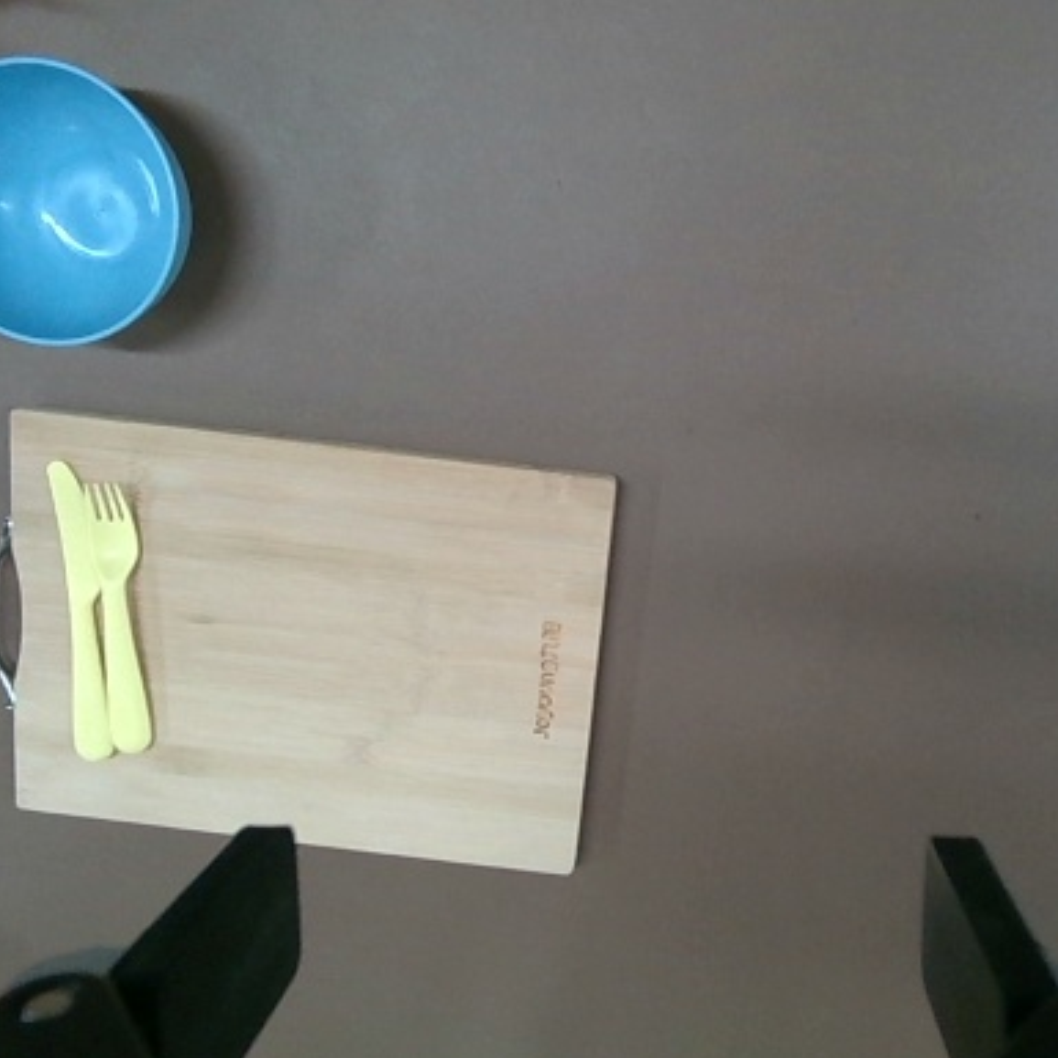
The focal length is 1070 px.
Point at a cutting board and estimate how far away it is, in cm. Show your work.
Position in the image: (369, 625)
Edges: (23, 609), (593, 676)
Span in pixels = √((593 − 23)² + (676 − 609)²) = 574 px
Actual span ≈ 32.2 cm
Depth = focal length × actual span ÷ span in pixels = 1070 × 32.2 ÷ 574 = 60.0 cm
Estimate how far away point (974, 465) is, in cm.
58.7
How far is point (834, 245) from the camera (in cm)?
56.3
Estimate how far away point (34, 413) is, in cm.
57.3
